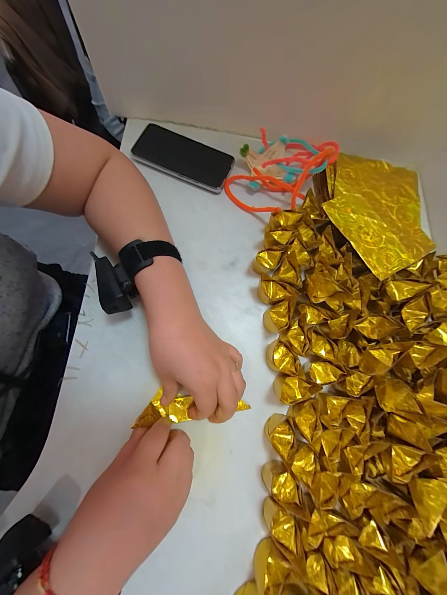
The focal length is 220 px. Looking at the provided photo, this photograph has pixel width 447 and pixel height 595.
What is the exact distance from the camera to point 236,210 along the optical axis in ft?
1.23

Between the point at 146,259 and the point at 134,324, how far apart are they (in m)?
0.11

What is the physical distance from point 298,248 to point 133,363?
0.29 metres

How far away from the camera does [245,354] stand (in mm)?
317

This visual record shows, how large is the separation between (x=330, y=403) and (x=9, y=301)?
0.39m

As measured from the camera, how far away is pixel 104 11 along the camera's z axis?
9.24 inches

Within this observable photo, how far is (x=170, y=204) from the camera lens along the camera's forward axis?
1.203ft

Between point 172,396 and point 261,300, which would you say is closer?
point 172,396

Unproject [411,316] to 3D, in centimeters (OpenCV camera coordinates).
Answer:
(25.7, 2.7, 30.6)

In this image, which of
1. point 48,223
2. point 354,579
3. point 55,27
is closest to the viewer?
point 354,579

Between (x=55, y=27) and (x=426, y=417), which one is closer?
(x=426, y=417)

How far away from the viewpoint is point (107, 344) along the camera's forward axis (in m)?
0.30

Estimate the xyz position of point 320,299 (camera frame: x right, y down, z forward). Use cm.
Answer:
(13.6, 0.3, 31.3)

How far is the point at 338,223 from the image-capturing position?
13.31 inches

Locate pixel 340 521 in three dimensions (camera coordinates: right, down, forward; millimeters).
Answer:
(132, 253, 252)

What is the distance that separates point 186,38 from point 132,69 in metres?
0.17

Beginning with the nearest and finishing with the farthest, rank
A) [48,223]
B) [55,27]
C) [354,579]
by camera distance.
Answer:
1. [354,579]
2. [55,27]
3. [48,223]

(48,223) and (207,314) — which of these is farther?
(48,223)

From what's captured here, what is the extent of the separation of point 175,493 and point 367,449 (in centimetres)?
23.5

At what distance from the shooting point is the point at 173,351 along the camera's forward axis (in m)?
0.23

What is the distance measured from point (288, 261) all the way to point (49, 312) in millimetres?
364

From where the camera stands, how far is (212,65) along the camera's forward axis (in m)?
0.22

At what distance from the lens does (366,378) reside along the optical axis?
0.30 m
